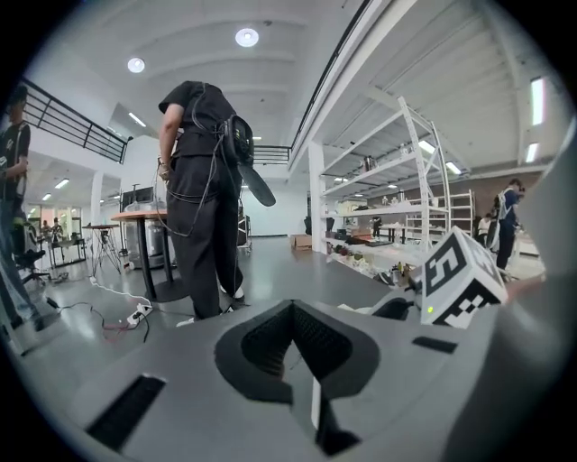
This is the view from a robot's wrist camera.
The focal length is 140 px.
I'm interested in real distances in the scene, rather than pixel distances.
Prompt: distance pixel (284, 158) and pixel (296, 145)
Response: The distance separating pixel (284, 158) and pixel (296, 145) is roughly 1.9 metres.

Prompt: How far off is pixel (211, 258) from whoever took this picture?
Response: In this image, the depth of pixel (211, 258) is roughly 0.6 metres.

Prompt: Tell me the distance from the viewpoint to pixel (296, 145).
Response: The photo places pixel (296, 145) at a depth of 3.3 metres.

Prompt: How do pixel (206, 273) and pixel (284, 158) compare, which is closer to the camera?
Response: Pixel (206, 273) and pixel (284, 158) differ in depth, and the closer of them is pixel (206, 273).

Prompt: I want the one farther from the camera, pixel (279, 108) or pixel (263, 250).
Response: Of pixel (279, 108) and pixel (263, 250), the more remote from the camera is pixel (279, 108).

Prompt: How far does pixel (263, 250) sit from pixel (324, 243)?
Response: In the real scene, pixel (324, 243) and pixel (263, 250) are separated by 1.4 metres, point to point.

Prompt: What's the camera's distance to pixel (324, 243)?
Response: From the viewpoint of this photo, pixel (324, 243) is 2.7 metres away.

